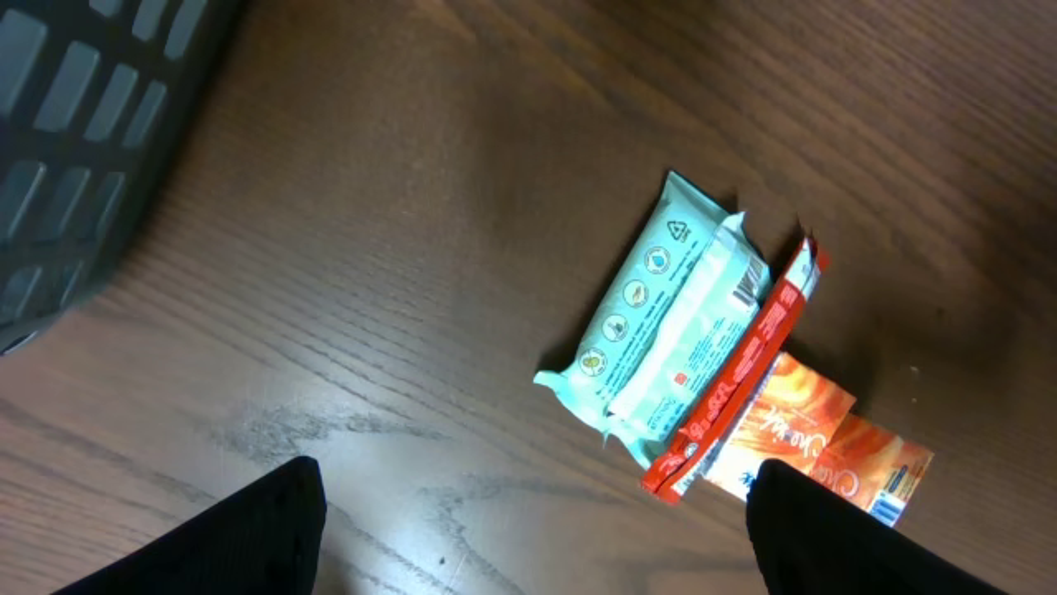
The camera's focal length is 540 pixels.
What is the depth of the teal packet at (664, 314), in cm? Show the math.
Real size ≈ 12.3 cm
Endpoints: (591, 426), (731, 215)
Apparent size = √((731 − 591)² + (426 − 215)²) = 253 px
Distance = focal length × real size ÷ apparent size = 540 × 12.3 ÷ 253 = 26.3 cm
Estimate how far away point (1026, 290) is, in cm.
30.3
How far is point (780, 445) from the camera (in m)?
0.263
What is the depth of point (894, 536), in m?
0.066
